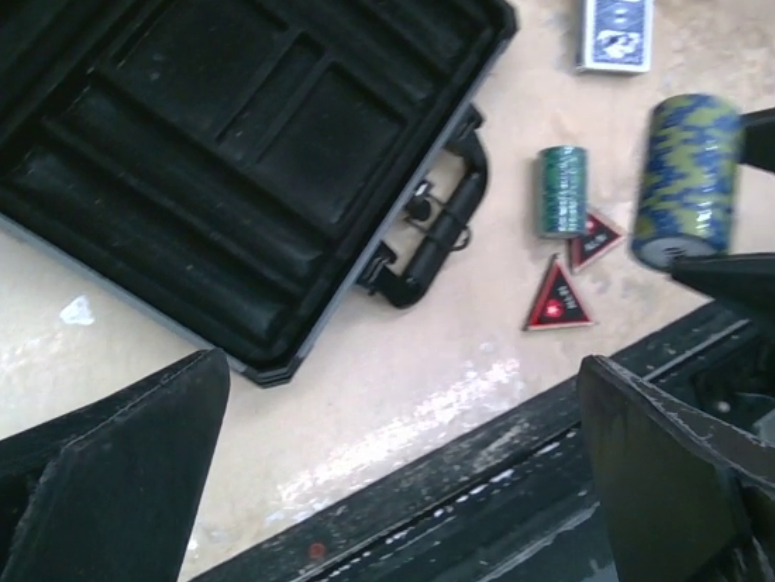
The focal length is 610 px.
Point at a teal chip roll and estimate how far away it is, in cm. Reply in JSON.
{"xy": [562, 159], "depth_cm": 46.9}
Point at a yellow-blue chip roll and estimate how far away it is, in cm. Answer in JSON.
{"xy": [695, 128], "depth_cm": 24.6}
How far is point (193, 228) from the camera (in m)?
0.369
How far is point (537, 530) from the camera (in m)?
0.468
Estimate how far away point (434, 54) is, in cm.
45.3
